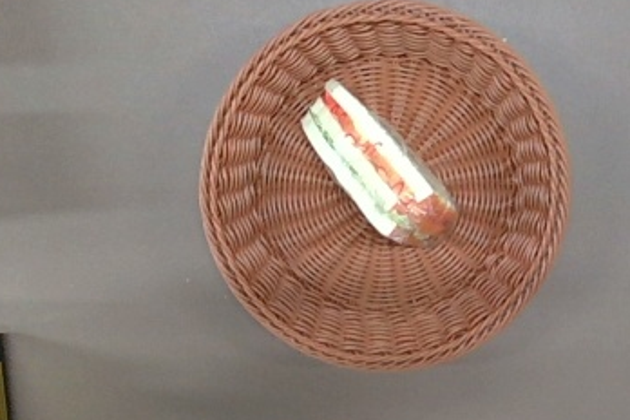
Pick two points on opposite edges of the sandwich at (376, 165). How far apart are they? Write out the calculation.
Actual span: about 5.5 cm
Edge pixels: (346, 193), (402, 142)
Span in pixels = sqrt((402 - 346)^2 + (193 - 142)^2) = 76 px
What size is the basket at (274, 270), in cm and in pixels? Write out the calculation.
Actual span: about 29.2 cm
Edge pixels: (200, 183), (569, 183)
Span in pixels = 569 - 200 = 369 px
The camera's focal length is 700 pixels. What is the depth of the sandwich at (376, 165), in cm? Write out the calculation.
Depth = focal length * actual span / span in pixels = 700 * 5.5 / 76 = 50.7 cm
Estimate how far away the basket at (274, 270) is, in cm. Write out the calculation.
Depth = focal length * actual span / span in pixels = 700 * 29.2 / 369 = 55.4 cm
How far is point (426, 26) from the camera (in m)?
0.533
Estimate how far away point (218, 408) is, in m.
0.652
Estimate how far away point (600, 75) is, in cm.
59.4
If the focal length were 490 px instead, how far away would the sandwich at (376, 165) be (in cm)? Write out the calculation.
Depth = focal length * actual span / span in pixels = 490 * 5.5 / 76 = 35.5 cm
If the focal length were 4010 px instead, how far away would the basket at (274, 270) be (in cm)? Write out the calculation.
Depth = focal length * actual span / span in pixels = 4010 * 29.2 / 369 = 317.3 cm
